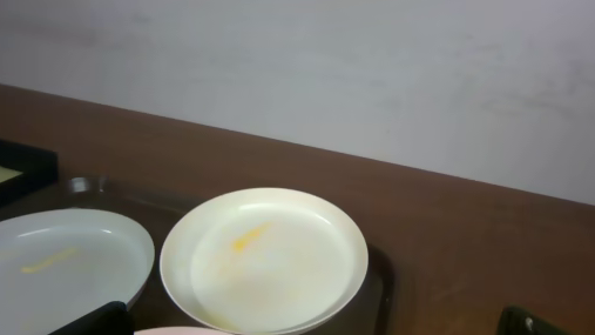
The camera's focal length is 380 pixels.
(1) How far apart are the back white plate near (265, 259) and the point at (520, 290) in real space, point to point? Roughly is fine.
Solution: They're about 26 centimetres apart.
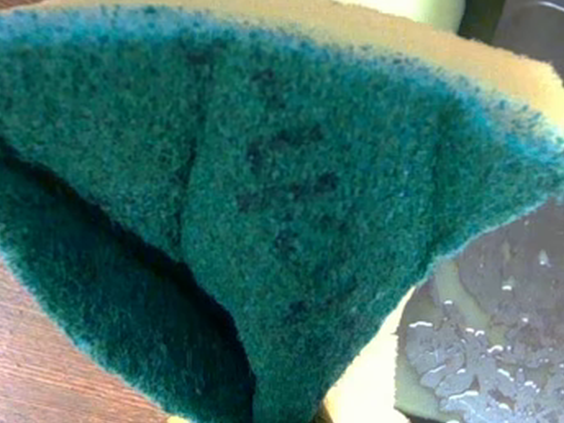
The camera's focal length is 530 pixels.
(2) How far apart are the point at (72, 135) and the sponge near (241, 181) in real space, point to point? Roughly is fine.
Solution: They're about 2 centimetres apart.
